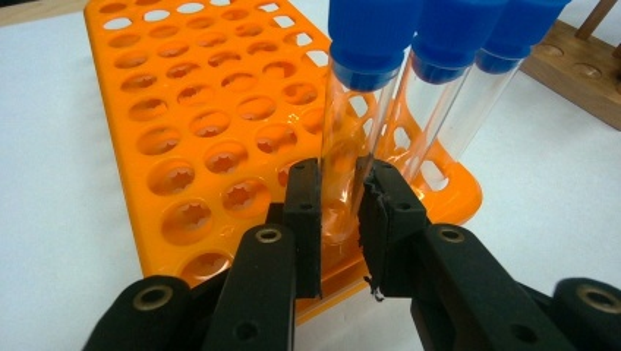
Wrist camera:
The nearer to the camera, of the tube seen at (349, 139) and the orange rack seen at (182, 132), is the tube.
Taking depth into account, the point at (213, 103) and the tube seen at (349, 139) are 10 cm apart.
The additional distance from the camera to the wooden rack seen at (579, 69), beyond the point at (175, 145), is 9 cm.
